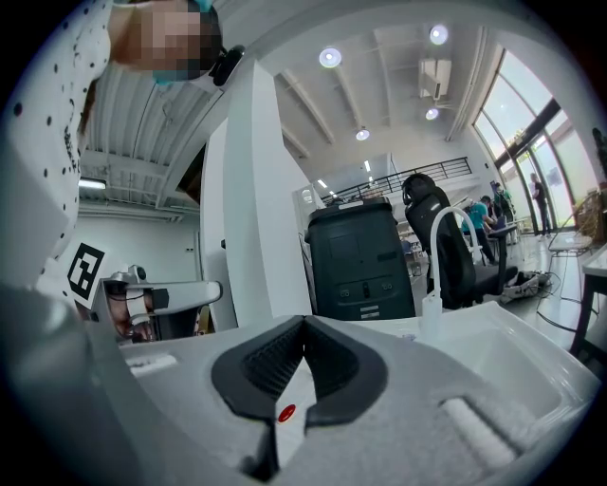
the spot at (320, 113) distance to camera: 163 inches
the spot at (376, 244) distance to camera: 28 inches
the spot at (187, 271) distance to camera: 114 inches
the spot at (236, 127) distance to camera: 21 inches
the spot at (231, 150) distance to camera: 21 inches
